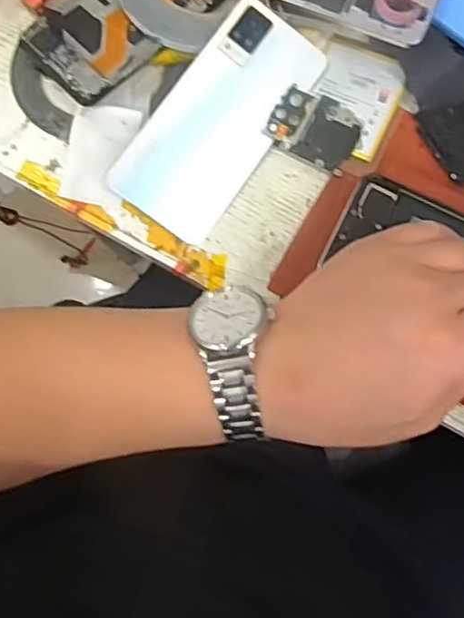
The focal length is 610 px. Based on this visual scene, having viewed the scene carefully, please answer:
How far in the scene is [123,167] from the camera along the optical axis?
37.9 centimetres

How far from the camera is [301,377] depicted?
0.279 metres

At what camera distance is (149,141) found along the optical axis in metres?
0.376

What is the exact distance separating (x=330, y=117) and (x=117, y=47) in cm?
14.8

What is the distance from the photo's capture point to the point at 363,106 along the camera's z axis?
383 millimetres

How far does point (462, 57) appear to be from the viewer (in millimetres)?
384

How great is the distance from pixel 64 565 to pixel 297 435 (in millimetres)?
134

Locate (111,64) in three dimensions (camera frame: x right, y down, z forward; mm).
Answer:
(-79, -162, 381)

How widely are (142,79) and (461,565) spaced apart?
18.53 inches

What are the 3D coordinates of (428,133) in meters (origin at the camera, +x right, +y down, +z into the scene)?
(0.128, -0.116, 0.380)

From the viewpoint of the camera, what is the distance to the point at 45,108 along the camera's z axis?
401mm

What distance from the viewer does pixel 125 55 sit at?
383 millimetres

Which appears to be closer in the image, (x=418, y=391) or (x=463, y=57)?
(x=418, y=391)

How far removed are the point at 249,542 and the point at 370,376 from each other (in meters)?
0.147

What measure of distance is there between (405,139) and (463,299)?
0.154 m

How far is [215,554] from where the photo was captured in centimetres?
35.4

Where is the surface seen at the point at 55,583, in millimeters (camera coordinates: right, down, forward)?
(-84, 127, 327)

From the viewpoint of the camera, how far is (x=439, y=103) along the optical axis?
1.258 feet

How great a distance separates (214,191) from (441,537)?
1.227 feet
